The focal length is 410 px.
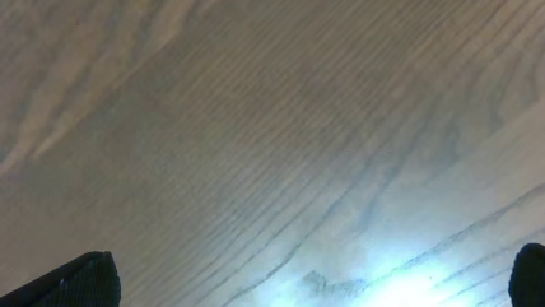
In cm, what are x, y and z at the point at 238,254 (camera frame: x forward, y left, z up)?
(29.2, 2.2, -6.9)

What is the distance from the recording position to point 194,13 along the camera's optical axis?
0.269 metres

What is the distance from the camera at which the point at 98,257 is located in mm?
96

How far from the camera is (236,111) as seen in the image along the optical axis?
0.904 feet

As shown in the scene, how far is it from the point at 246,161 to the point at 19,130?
15.8 centimetres

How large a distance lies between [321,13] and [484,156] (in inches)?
5.53

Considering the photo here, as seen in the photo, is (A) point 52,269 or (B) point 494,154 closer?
(B) point 494,154

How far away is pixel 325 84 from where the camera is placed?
26.5 cm

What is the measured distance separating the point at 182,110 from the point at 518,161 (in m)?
0.224

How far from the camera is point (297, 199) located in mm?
280

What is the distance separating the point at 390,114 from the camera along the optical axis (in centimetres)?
26.2

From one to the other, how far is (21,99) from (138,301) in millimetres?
161

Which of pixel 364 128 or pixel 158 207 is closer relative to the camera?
pixel 364 128

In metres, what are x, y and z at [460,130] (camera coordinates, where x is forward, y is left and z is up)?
(0.257, -0.122, 0.015)

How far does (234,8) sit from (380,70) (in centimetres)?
10.2

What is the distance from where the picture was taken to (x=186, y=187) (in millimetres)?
289

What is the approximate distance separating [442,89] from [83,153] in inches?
9.63

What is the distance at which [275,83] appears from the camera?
26.9cm

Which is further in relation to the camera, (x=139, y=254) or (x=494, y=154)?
(x=139, y=254)

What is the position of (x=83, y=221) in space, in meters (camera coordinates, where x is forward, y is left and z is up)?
(0.304, 0.131, -0.047)

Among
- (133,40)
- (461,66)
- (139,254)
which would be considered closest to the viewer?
(461,66)

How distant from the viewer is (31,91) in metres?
0.293

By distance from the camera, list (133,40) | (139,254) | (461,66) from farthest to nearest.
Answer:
(139,254)
(133,40)
(461,66)
